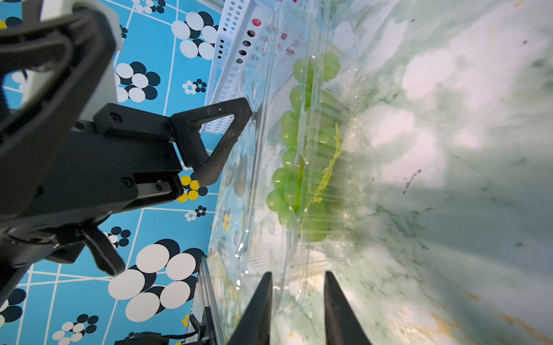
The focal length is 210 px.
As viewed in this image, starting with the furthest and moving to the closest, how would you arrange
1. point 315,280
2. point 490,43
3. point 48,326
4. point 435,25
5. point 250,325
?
point 48,326 > point 315,280 > point 435,25 > point 490,43 > point 250,325

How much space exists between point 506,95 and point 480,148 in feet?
0.07

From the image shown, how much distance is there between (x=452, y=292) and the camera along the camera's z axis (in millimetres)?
83

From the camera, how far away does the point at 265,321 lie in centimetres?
6.8

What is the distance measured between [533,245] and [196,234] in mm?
676

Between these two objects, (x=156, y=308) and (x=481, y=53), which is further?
(x=156, y=308)

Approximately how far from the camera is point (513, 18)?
0.252 feet

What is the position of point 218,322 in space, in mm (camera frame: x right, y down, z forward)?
(-96, 239, 364)

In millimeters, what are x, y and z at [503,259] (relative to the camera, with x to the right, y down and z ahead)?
(85, 31, 71)

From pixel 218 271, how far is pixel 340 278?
0.36 meters

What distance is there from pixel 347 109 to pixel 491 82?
0.09 meters

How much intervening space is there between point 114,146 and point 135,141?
1.6 centimetres

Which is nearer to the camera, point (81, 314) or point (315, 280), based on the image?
point (315, 280)

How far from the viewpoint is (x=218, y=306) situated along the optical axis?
40.1cm

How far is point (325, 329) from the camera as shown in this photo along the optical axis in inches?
3.42

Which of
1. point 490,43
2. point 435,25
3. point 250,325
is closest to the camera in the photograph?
point 250,325

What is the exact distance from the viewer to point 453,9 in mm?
99

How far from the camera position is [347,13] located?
18.1 centimetres

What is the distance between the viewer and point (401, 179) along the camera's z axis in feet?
0.36

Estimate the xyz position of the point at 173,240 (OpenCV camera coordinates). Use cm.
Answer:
(-28.9, 18.2, 61.6)

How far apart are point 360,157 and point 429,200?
52 millimetres

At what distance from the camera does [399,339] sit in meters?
0.10

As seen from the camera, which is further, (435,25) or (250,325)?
(435,25)
